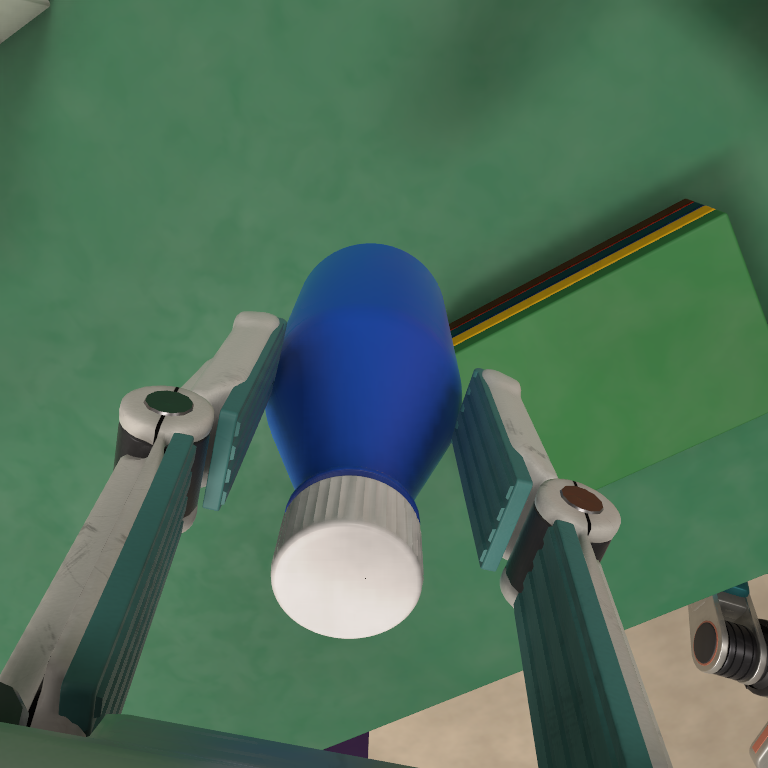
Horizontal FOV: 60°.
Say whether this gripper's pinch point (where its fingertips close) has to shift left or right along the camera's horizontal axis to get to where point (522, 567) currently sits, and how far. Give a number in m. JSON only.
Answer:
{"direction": "right", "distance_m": 0.032}

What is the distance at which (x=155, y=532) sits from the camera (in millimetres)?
94

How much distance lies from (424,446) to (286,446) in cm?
3.5

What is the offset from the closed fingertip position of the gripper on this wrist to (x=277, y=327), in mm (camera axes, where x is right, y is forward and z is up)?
(-24, 2, 22)

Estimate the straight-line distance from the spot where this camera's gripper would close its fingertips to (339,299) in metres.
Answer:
0.04

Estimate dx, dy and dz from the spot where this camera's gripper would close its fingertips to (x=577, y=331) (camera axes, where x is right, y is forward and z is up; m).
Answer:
(0.116, 0.214, 0.037)

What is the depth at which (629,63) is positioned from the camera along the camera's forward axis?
14.93 inches

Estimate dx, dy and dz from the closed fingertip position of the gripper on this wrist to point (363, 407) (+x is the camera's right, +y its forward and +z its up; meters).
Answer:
(-0.001, -0.013, 0.001)

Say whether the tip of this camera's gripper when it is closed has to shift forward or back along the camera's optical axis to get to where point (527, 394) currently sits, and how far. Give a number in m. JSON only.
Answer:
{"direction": "forward", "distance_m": 0.230}

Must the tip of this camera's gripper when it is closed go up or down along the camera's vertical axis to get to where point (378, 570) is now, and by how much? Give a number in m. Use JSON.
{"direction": "down", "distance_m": 0.029}

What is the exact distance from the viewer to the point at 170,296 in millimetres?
439

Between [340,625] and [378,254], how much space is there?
0.14 m

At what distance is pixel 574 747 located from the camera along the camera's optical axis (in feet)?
0.30

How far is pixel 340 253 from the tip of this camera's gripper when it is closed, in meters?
0.10

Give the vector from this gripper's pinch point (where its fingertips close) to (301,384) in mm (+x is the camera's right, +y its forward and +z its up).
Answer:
(-18, 0, 7)

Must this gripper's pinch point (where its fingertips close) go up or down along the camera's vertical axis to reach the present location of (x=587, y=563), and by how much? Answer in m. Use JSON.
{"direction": "down", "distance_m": 0.024}

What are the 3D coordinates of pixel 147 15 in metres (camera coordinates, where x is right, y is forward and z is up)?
(-0.133, 0.373, 0.207)

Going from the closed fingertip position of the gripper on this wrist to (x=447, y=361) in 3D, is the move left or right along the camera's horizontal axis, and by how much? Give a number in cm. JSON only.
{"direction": "right", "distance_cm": 2.2}

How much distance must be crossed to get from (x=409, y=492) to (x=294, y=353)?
0.05 meters

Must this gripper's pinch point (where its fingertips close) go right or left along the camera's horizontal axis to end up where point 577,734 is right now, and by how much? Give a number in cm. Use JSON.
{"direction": "right", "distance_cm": 3.0}
